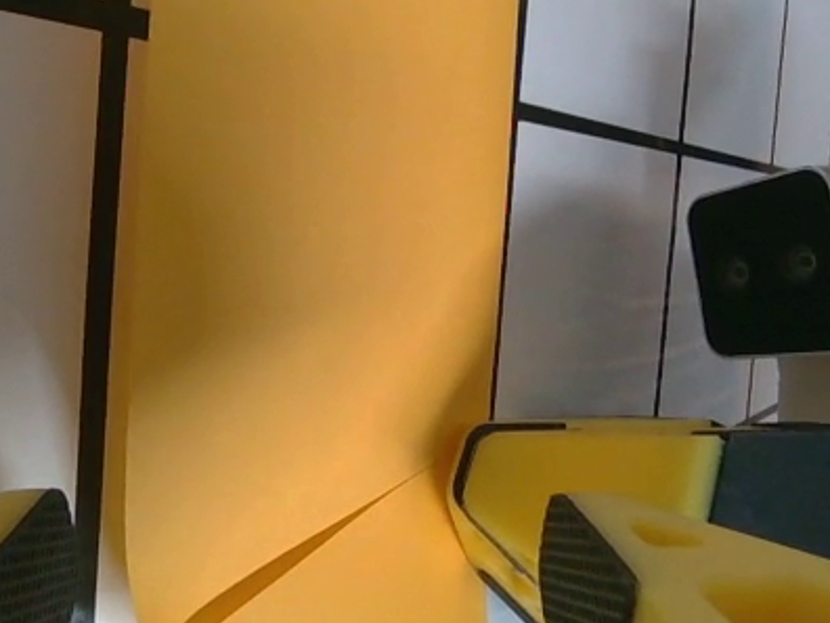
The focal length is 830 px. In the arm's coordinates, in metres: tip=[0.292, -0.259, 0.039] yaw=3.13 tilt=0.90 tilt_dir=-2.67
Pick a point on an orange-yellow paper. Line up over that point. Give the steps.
Orange-yellow paper: pixel (315, 221)
Spot straight below the gripper: (164, 470)
Error right in the picture ≈ 0.028 m
Error up in the picture ≈ 0.032 m
Picture right, in the arm's axes = (cos(yaw), sin(yaw)) = (cos(3.13), sin(3.13)) = (-1.000, 0.012)
Picture up, in the arm's axes = (-sin(yaw), cos(yaw)) = (-0.012, -1.000)
Move = error right × picture right + error up × picture up = 0.028 × (-1.000, 0.012) + 0.032 × (-0.012, -1.000) = (-0.028, -0.032) m
New position = tip + move = (0.292, -0.259) + (-0.028, -0.032) = (0.264, -0.291) m
Distance to move = √((-0.028)² + (-0.032)²) = 0.043 m
Lined up before the move (within 0.02 m)? 0.043 ≥ 0.02, so no
